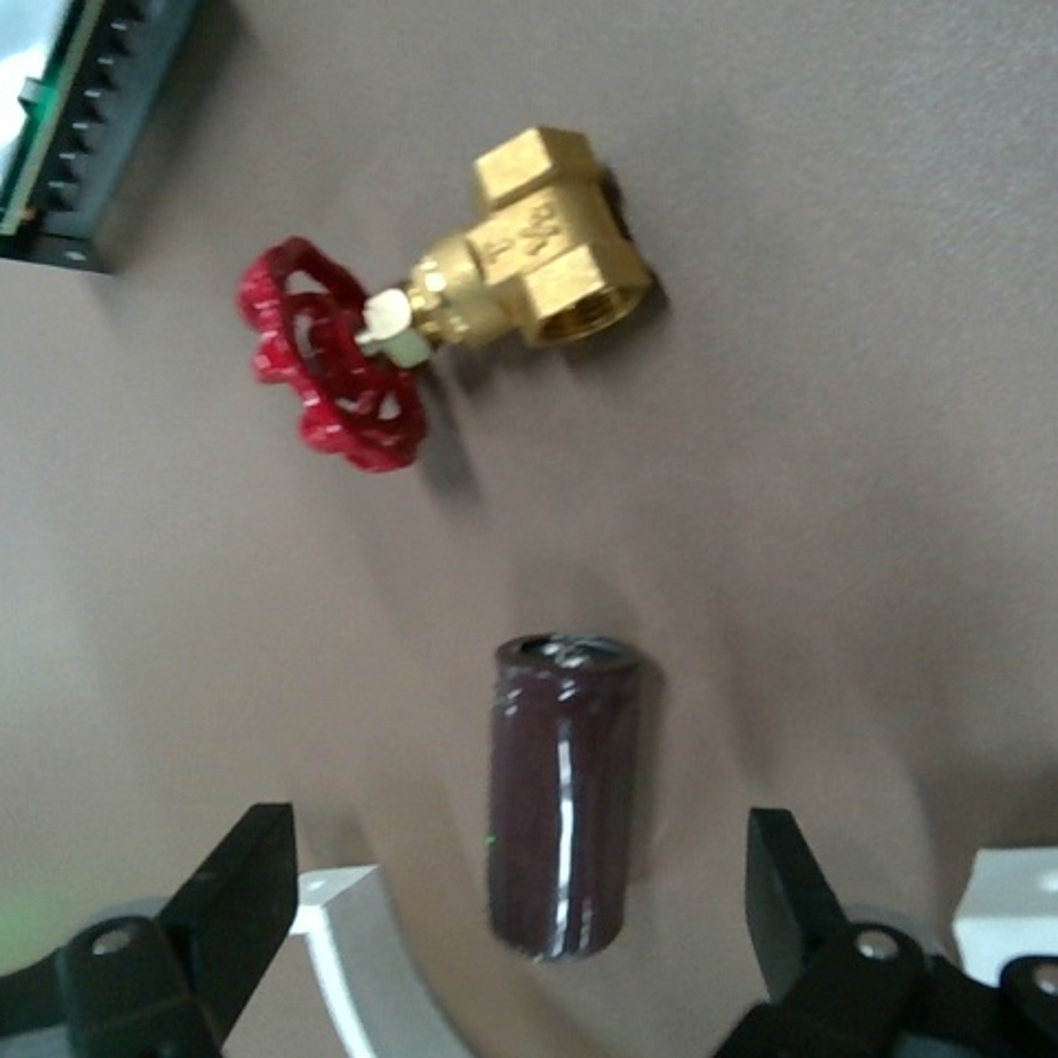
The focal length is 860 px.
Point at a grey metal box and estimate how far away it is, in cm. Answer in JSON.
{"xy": [38, 111], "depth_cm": 20.8}
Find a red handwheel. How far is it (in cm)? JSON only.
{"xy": [382, 433], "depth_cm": 17.6}
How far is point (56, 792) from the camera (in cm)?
30.9
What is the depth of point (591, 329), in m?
0.171
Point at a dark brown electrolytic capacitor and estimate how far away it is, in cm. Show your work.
Location: (567, 794)
Endpoints: (554, 960), (570, 636)
Span in pixels = √((570 - 554)² + (960 - 636)²) = 324 px
Physical span ≈ 6.5 cm
Distance = focal length × physical span / span in pixels = 860 × 6.5 / 324 = 17.3 cm
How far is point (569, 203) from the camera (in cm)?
15.8
